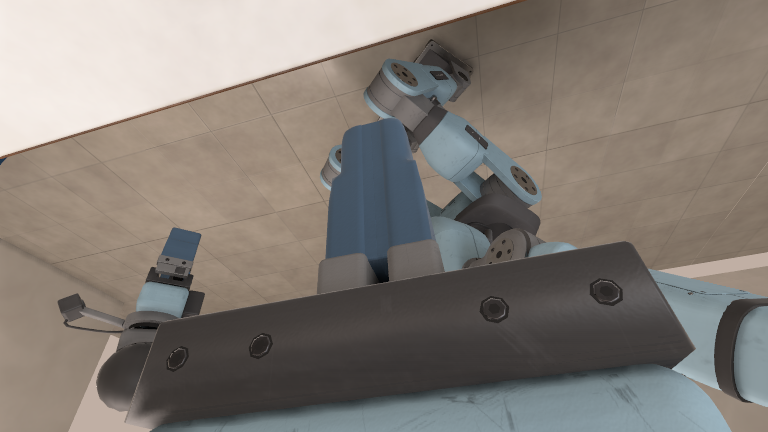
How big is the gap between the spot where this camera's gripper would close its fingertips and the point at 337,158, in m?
1.10

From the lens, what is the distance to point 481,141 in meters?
1.01

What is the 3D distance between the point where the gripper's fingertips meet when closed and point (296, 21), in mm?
574

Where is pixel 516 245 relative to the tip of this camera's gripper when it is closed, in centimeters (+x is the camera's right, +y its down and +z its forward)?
(22.1, 6.8, 47.3)

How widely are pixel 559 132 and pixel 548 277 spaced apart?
191.5cm

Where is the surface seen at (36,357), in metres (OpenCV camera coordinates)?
(-2.100, 0.855, 2.184)

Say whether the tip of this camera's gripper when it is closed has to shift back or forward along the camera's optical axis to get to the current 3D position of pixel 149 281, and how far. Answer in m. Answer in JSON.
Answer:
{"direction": "forward", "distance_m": 0.340}

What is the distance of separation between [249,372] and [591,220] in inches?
103.00

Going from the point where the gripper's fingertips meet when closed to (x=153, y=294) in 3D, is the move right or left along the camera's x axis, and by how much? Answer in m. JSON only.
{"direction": "left", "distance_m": 0.293}

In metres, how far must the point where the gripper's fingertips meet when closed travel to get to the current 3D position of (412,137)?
1.45

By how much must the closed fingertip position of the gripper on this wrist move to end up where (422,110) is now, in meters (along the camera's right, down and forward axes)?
(0.106, -0.272, 0.868)

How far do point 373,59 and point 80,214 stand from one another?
6.088 ft

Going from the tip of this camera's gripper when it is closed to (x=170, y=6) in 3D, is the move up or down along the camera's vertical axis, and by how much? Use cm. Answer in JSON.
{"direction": "up", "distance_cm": 31.1}

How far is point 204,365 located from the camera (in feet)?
0.22

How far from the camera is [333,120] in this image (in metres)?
1.62

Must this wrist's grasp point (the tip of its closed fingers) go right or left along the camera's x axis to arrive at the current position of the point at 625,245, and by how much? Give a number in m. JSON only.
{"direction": "right", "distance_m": 0.041}

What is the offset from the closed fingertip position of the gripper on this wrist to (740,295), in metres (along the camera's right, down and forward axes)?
(0.329, 0.092, 0.204)

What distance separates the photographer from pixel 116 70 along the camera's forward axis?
64.4 cm

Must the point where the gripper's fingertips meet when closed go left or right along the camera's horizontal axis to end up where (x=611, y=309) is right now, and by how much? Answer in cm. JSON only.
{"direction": "right", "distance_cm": 3.5}

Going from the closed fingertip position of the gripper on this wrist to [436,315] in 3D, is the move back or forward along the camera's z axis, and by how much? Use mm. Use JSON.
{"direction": "back", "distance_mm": 67}
